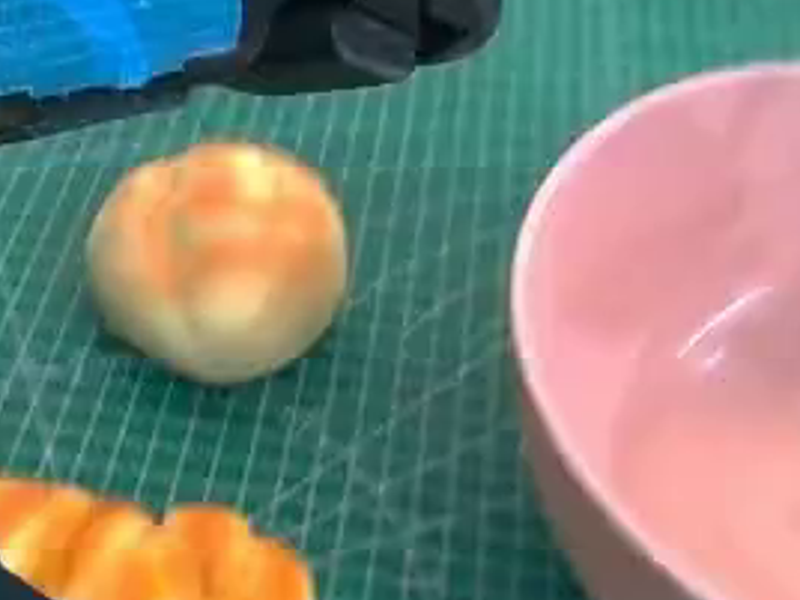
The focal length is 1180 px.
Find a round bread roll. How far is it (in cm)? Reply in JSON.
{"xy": [219, 240], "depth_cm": 33.5}
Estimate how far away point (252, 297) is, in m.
0.332
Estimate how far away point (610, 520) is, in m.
0.221
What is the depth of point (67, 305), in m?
0.376
